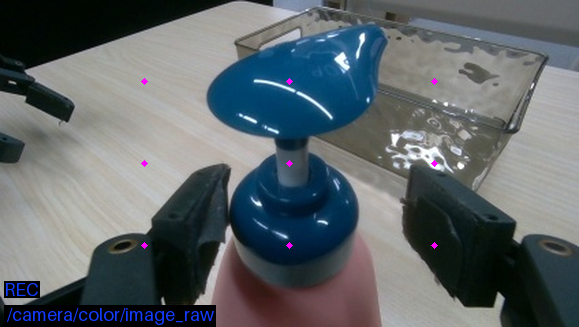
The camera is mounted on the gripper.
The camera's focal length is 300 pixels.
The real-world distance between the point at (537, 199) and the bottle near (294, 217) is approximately 27 cm.
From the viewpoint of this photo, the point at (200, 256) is 7 cm away.
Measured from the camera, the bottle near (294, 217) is 8 cm away.
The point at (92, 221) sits 24 cm from the camera.
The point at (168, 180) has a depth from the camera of 27 cm.
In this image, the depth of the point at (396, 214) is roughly 24 cm.
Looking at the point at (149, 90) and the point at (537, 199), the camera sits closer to the point at (537, 199).
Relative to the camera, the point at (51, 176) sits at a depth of 28 cm.
